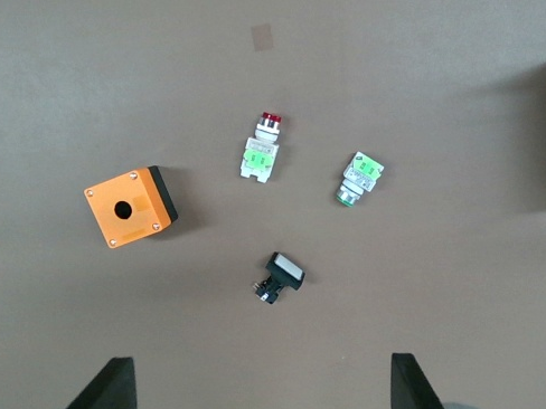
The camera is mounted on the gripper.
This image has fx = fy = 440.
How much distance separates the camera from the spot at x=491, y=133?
Approximately 51.9cm.

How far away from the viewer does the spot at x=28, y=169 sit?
Approximately 58.3cm.

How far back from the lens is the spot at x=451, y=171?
Approximately 53.2cm.

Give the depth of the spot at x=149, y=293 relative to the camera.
Approximately 60.0cm.

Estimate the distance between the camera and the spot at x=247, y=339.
Approximately 60.0cm.

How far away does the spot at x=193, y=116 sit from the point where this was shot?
Approximately 55.0cm.

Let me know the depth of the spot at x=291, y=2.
Approximately 51.4cm.

